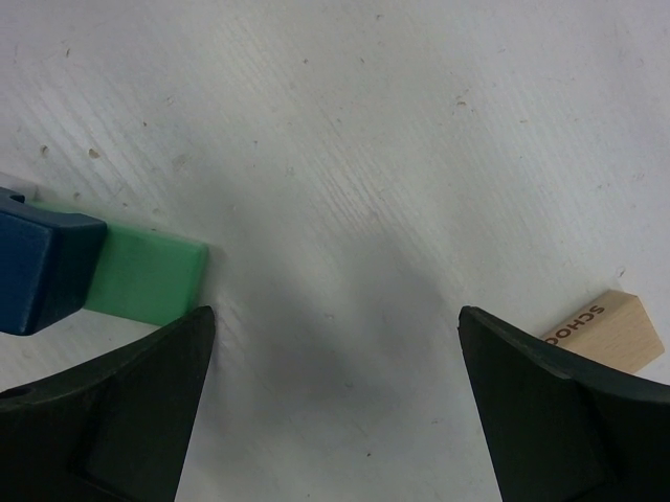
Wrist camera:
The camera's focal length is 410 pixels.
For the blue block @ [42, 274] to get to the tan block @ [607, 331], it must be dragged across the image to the right.
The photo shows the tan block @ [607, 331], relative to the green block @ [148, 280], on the right.
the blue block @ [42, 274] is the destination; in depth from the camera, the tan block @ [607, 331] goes closer
